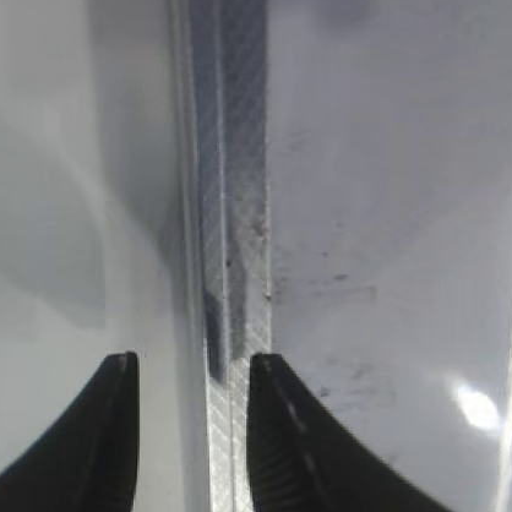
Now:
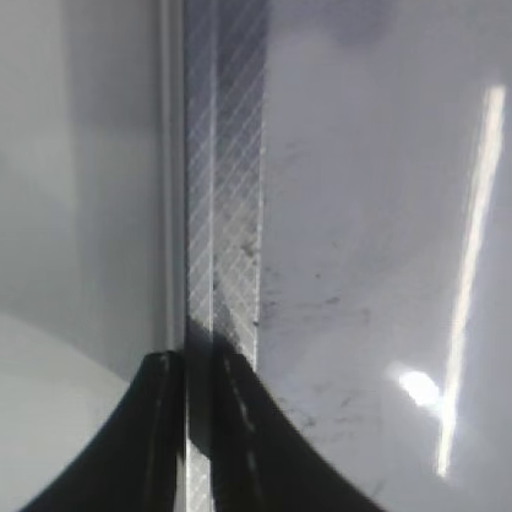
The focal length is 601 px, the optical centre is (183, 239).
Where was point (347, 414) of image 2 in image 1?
[357, 386]
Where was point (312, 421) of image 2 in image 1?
[327, 392]
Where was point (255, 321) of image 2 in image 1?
[267, 295]
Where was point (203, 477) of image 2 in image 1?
[223, 440]
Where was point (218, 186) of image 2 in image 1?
[228, 172]
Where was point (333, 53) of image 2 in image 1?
[332, 51]
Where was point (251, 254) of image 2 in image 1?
[261, 233]
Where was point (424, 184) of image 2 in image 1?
[422, 170]
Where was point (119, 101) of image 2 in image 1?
[142, 98]
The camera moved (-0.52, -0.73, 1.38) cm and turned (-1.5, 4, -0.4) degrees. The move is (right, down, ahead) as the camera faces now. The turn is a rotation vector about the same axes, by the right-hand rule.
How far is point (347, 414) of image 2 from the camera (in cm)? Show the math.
In image 1: (357, 386)
Lens distortion: small
Corrected for the turn = (357, 386) rotated by (1.5, -4, 0.4) degrees = (311, 368)
Parallax in y = 368 - 414 = -46 px
Pixels from centre = 368 - 239 = 129 px
Depth = (focal length * move down - pixels from centre * move ahead) / parallax = (601 * (-0.73) - 129 * 1.38) / (-46) = (-438.73 - 178.02) / (-46) = -616.75 / (-46) = 13.4 cm
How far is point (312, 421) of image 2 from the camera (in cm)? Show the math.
In image 1: (327, 392)
Lens distortion: small
Corrected for the turn = (327, 392) rotated by (1.5, -4, 0.4) degrees = (282, 374)
Parallax in y = 374 - 421 = -47 px
Pixels from centre = 374 - 239 = 135 px
Depth = (focal length * move down - pixels from centre * move ahead) / parallax = (601 * (-0.73) - 135 * 1.38) / (-47) = (-438.73 - 186.3) / (-47) = -625.03 / (-47) = 13.3 cm
